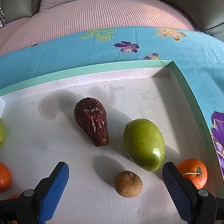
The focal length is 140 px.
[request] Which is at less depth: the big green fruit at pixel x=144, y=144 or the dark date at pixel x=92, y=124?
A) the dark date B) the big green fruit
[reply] B
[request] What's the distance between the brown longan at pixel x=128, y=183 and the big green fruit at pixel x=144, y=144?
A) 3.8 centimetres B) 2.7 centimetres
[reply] A
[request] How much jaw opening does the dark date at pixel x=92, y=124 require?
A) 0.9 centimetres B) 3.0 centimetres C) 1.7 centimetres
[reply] B
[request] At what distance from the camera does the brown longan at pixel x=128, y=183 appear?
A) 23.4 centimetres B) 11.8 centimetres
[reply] B
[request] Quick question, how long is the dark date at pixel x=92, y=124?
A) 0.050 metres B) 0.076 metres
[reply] A
